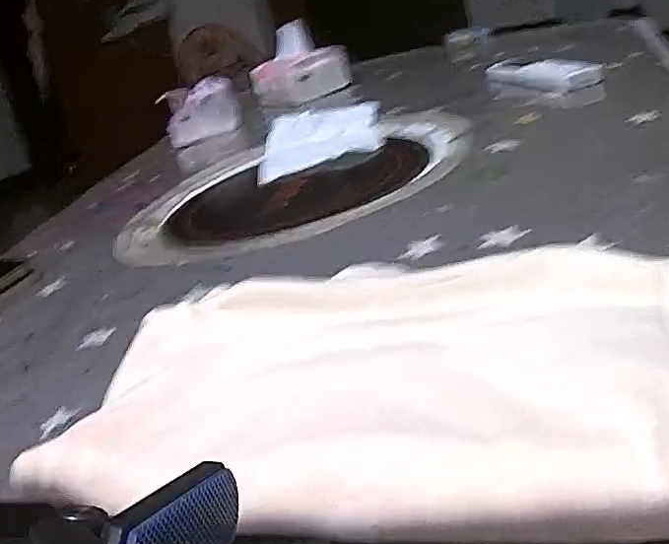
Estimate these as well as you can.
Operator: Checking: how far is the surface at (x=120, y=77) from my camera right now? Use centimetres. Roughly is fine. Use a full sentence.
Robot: The distance between the lens and the surface at (x=120, y=77) is 391 cm.
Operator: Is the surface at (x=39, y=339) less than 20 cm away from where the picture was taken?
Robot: Nope
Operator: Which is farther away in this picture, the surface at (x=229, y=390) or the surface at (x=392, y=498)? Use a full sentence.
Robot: Out of the surface at (x=229, y=390) and the surface at (x=392, y=498), the one further from the camera is the surface at (x=229, y=390).
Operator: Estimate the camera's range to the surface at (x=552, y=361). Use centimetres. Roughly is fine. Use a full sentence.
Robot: The surface at (x=552, y=361) appears at a camera distance of 24 cm.
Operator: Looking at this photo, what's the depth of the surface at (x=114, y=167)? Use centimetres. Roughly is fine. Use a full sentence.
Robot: The range from the camera to the surface at (x=114, y=167) is 398 cm.
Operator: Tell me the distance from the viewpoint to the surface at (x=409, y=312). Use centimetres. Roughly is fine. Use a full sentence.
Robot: Relative to the camera, the surface at (x=409, y=312) sits at a depth of 30 cm.
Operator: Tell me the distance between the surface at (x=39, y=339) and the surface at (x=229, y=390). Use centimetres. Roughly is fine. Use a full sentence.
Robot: Taking depth into account, the surface at (x=39, y=339) and the surface at (x=229, y=390) are 24 cm apart.
